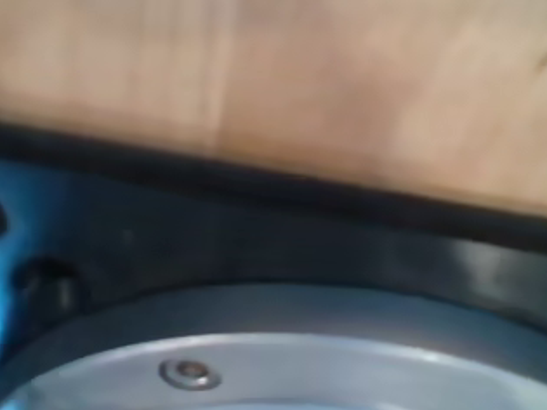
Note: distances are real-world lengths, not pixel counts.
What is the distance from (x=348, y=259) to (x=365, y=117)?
2.2cm

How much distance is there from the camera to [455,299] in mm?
145

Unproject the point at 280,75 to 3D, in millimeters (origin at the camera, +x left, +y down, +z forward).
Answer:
(-1, -15, 123)

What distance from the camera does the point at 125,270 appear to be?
0.483ft

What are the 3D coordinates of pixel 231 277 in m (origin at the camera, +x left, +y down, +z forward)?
(0.006, 0.010, 0.142)

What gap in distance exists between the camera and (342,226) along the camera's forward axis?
136mm

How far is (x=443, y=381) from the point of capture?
14.3 centimetres

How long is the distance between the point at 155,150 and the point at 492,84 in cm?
4.2

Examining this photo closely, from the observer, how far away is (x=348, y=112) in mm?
127

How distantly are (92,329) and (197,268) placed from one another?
17 millimetres

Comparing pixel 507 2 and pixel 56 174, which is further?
pixel 56 174

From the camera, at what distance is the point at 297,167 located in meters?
0.135

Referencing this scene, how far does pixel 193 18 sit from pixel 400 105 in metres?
0.027

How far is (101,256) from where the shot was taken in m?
0.145

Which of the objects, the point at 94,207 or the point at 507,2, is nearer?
the point at 507,2

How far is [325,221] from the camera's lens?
0.136 m

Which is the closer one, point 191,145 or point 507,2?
point 507,2

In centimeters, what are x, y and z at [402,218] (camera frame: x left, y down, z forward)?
(-1.6, 0.2, 13.7)

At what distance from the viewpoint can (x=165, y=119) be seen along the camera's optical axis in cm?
13.0

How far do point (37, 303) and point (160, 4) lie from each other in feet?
0.185
